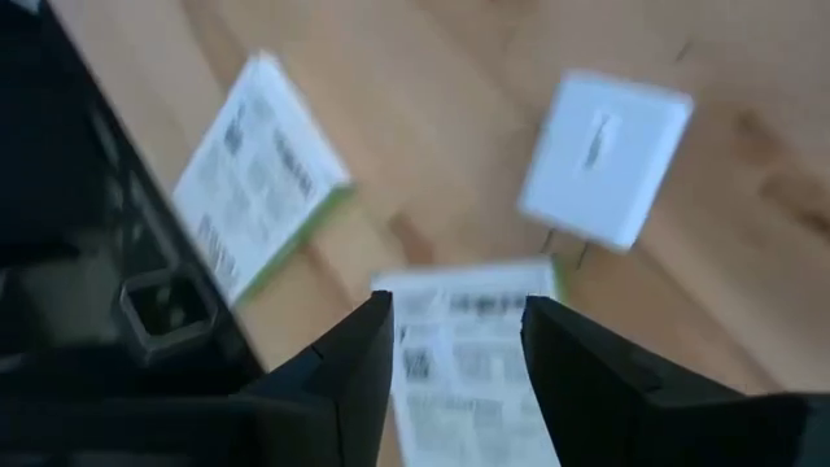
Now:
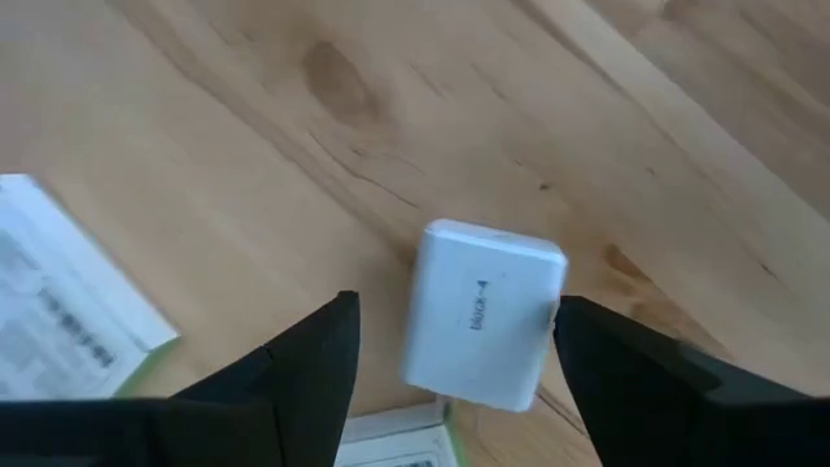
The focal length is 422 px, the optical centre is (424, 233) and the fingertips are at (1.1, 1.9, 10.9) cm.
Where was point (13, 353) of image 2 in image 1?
[254, 178]
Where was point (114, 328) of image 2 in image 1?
[314, 165]
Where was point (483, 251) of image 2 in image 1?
[606, 94]
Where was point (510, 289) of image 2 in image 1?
[626, 129]
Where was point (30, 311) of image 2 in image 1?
[266, 150]
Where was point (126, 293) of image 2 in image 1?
[323, 143]
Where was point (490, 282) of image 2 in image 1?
[608, 121]
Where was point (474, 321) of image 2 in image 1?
[589, 157]
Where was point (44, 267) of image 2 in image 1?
[277, 116]
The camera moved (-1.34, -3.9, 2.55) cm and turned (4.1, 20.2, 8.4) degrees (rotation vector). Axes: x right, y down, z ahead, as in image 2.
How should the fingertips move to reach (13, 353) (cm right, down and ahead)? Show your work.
Match in image 1: (254, 178)
Lens distortion: small
Without the rotation = (254, 178) rotated by (-4.1, -20.2, -8.4) degrees = (38, 243)
Shift in y = 243 - 353 = -110 px
Pixels from centre = 243 - 233 = 10 px
Depth = (focal length × move down - pixels from centre × move ahead) / shift = (422 × (-3.9) - 10 × 2.55) / (-110) = (-1645.8 - 25.5) / (-110) = -1671.3 / (-110) = 15.2 cm
Right of the camera ≈ -15.0 cm
Down from the camera ≈ 4.4 cm
From the fingertips = (right, down, depth) - fingertips = (-15.0, 4.4, 15.2) - (1.1, 1.9, 10.9) = (-16.1, 2.5, 4.3) cm
Is that point where the fingertips would close? no
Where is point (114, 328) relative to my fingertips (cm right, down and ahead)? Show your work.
Match in image 1: (314, 165)
Lens distortion: small
Without the rotation = (314, 165) rotated by (-4.1, -20.2, -8.4) degrees = (124, 218)
Shift in y = 218 - 328 = -110 px
Pixels from centre = 218 - 233 = -15 px
Depth = (focal length × move down - pixels from centre × move ahead) / shift = (422 × (-3.9) - (-15) × 2.55) / (-110) = (-1645.8 - (-38.25)) / (-110) = -1607.55 / (-110) = 14.6 cm
Right of the camera ≈ -10.9 cm
Down from the camera ≈ 3.3 cm
From the fingertips = (right, down, depth) - fingertips = (-10.9, 3.3, 14.6) - (1.1, 1.9, 10.9) = (-12.0, 1.4, 3.7) cm
Is that point where the fingertips would close? no
